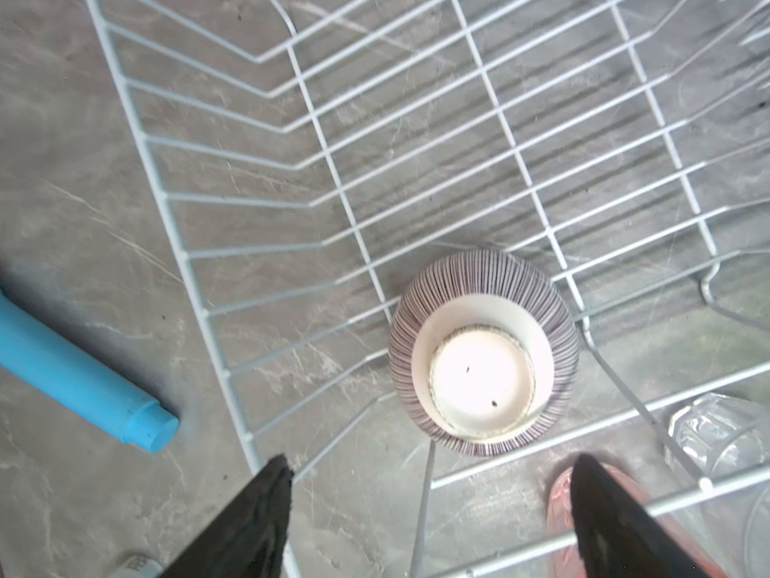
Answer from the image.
Comparing how far the dish rack and the light-blue cylinder are from the camera, the farther is the light-blue cylinder.
A gripper closing on the small striped bowl needs an opening of about 10 centimetres.
The distance of the light-blue cylinder at (48,363) from the dish rack at (731,33) is about 51 centimetres.
